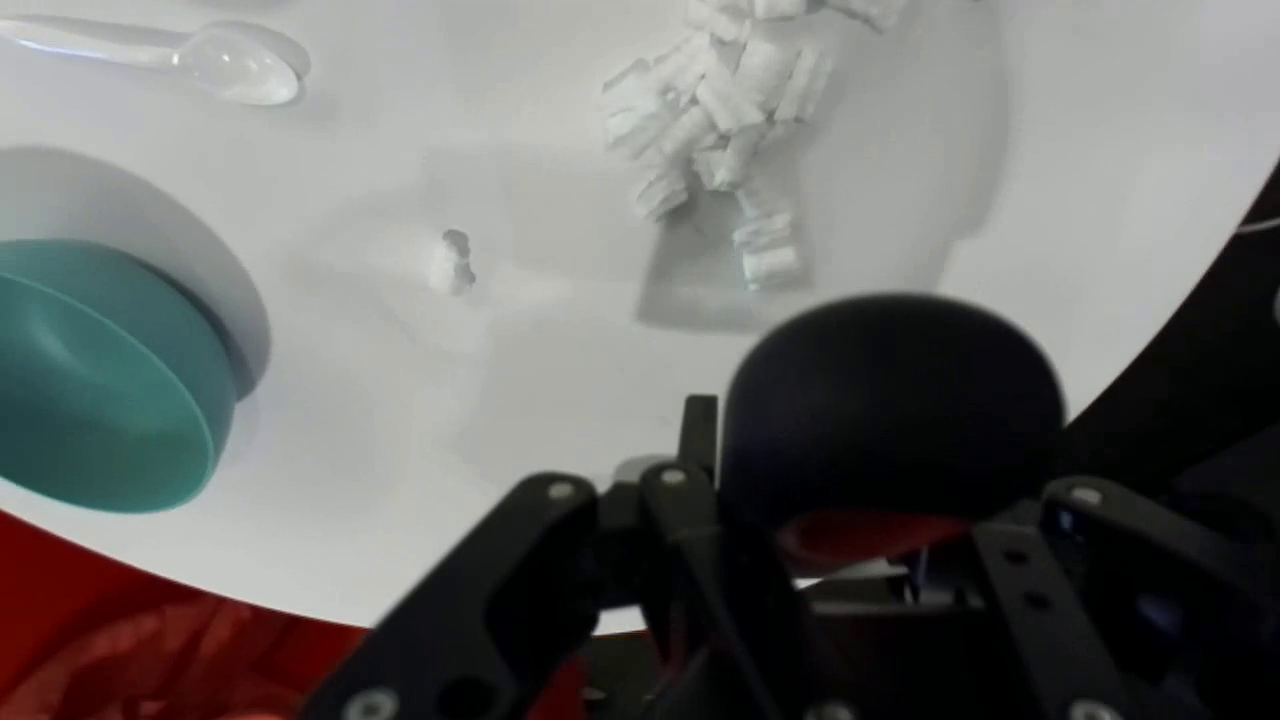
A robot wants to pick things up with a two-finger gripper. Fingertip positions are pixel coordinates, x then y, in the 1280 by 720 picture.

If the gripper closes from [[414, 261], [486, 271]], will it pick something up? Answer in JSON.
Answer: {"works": true}

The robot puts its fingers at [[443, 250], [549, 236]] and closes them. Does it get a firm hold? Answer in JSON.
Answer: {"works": false, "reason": "finger_hits_object"}

